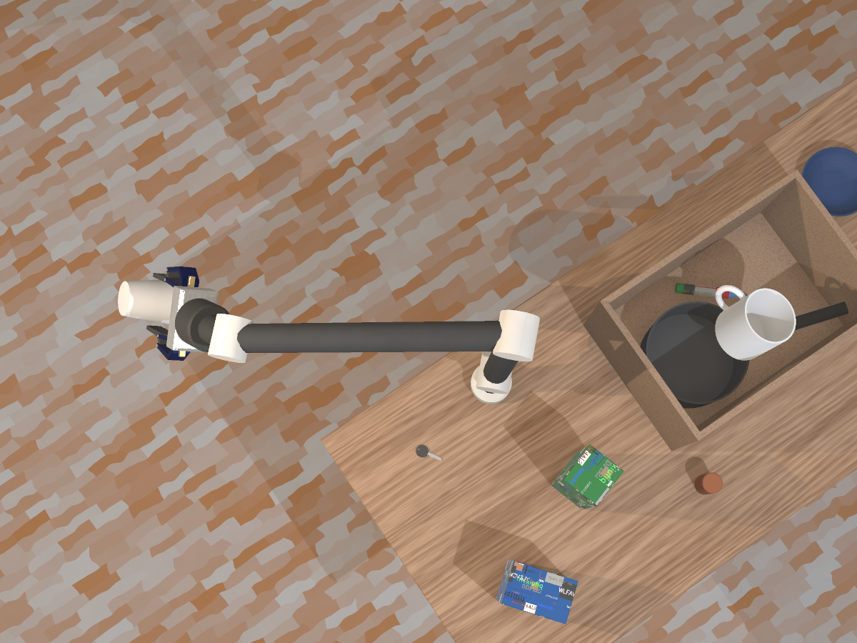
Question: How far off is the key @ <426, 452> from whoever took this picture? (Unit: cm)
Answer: Maybe 221 centimetres.

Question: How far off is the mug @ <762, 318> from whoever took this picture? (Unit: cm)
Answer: Maybe 214 centimetres.

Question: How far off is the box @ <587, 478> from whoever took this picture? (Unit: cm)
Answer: Maybe 201 centimetres.

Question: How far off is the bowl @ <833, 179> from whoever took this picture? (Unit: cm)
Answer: Maybe 229 centimetres.

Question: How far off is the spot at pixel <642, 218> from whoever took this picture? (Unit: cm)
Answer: Maybe 320 centimetres.

